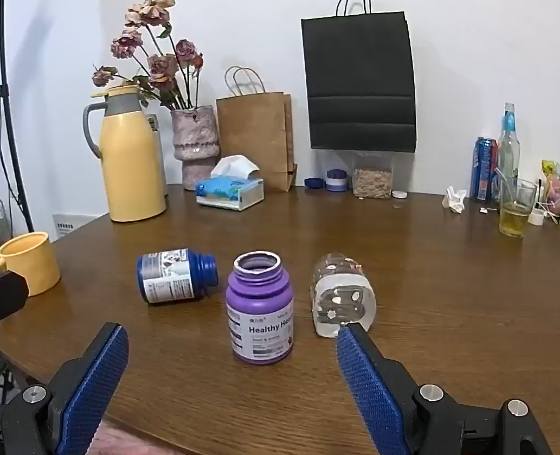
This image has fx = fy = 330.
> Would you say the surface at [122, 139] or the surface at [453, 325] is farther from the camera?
Between the surface at [122, 139] and the surface at [453, 325], the more distant from the lens is the surface at [122, 139].
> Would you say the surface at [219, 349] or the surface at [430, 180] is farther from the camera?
Between the surface at [219, 349] and the surface at [430, 180], the more distant from the lens is the surface at [430, 180].
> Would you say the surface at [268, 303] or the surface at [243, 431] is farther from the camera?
Between the surface at [268, 303] and the surface at [243, 431], the more distant from the lens is the surface at [268, 303].
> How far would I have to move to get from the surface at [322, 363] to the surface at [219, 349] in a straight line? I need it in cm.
distance from the surface at [322, 363] to the surface at [219, 349] is roughly 10.3 cm
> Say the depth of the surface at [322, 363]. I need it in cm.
By my estimate, the surface at [322, 363] is 29.1 cm from the camera.
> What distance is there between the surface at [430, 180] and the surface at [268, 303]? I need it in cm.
In the real scene, the surface at [430, 180] and the surface at [268, 303] are separated by 69.0 cm, point to point.
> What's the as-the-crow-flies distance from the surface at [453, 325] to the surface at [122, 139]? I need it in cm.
From the surface at [453, 325] to the surface at [122, 139] it is 66.8 cm.
